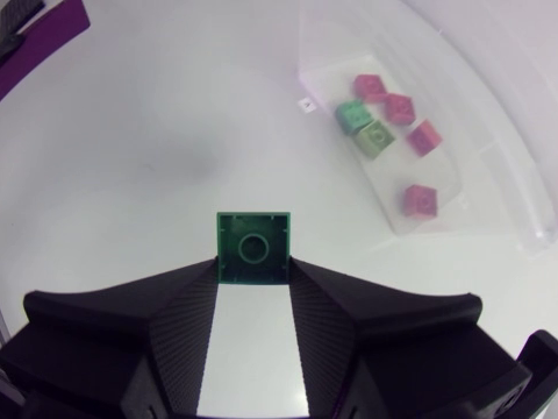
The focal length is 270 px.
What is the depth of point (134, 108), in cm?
28.5
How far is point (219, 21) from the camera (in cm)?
32.9
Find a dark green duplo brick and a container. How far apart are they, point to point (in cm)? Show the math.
Dark green duplo brick: pixel (254, 247), depth ≈ 10.7 cm
Container: pixel (477, 164), depth ≈ 10.6 cm
Difference in the image plane ≈ 12.6 cm
Depth difference = 10.7 − 10.6 = 0.1 cm
Distance = √(difference in the image plane² + depth difference²) = √(12.6² + 0.1²) = 12.6 cm
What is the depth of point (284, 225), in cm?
10.6
